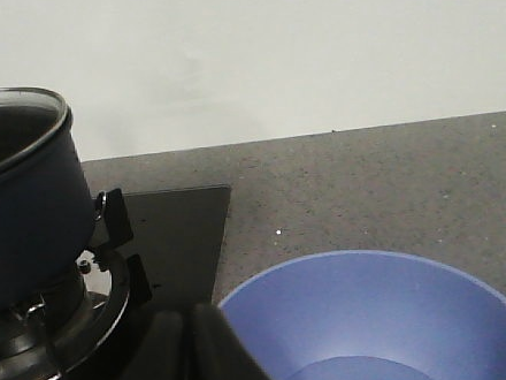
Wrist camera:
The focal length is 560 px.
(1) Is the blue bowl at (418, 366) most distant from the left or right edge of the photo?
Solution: left
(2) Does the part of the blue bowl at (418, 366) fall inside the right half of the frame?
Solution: yes
